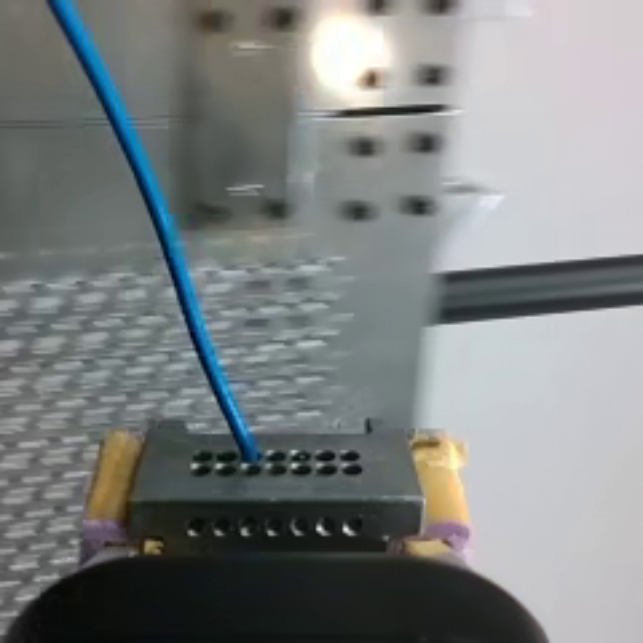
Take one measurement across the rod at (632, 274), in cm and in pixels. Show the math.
Physical size: about 2.8 cm
Opposite edges: (631, 255), (635, 303)
Apparent size = sqrt((635 - 631)^2 + (303 - 255)^2) = 48 px
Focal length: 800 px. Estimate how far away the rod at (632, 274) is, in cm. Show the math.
Depth = focal length * physical size / apparent size = 800 * 2.8 / 48 = 46.7 cm
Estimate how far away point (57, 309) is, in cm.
37.6
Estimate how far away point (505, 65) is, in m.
0.420
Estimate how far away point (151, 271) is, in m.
0.378
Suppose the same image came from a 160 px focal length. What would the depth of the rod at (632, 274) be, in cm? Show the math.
Depth = focal length * physical size / apparent size = 160 * 2.8 / 48 = 9.3 cm
